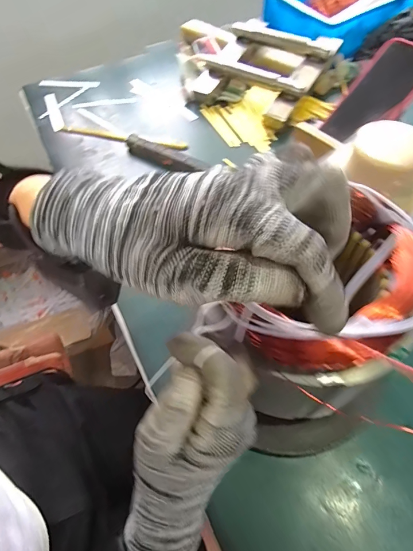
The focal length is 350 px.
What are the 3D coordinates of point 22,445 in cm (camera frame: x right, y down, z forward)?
(-21.8, 20.1, 42.1)

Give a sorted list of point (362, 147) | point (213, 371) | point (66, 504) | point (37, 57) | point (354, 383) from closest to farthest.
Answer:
point (213, 371), point (354, 383), point (362, 147), point (66, 504), point (37, 57)

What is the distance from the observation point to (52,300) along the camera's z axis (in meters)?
0.998

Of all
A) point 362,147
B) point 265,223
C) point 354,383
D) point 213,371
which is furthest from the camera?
point 362,147

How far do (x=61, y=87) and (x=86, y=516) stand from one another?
66.6 cm

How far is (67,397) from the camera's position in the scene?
1.607ft

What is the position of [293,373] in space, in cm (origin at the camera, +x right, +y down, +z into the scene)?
(5.3, 6.0, 21.9)

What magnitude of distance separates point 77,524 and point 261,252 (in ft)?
1.392

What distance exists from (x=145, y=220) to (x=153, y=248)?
13 millimetres

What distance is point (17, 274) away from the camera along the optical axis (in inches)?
40.93

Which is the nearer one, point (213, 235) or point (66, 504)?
point (213, 235)

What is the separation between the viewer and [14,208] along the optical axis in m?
0.190

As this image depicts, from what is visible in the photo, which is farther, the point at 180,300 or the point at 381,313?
the point at 381,313

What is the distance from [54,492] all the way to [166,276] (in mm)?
388

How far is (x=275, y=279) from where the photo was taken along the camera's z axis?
144 mm

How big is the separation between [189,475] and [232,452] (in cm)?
2.8

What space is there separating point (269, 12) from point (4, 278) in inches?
38.06

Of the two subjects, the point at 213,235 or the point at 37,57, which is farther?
the point at 37,57

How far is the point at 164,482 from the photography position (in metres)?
0.204

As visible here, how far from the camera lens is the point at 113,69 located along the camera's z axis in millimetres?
664

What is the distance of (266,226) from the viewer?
0.139 m

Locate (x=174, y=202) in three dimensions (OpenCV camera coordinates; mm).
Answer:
(-14, -31, 147)

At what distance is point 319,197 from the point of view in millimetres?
150
